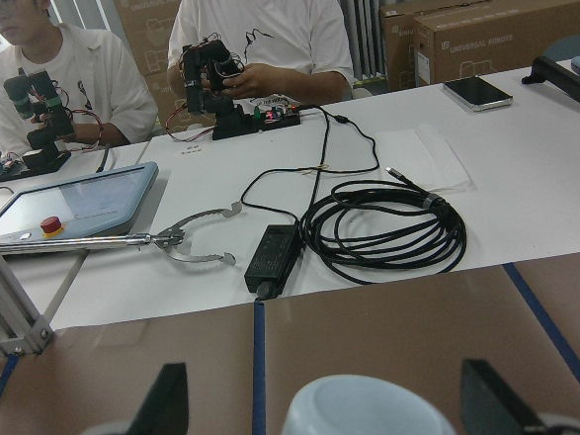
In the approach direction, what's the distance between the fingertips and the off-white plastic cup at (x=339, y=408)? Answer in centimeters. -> about 5.2 centimeters
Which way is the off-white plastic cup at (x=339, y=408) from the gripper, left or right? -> right
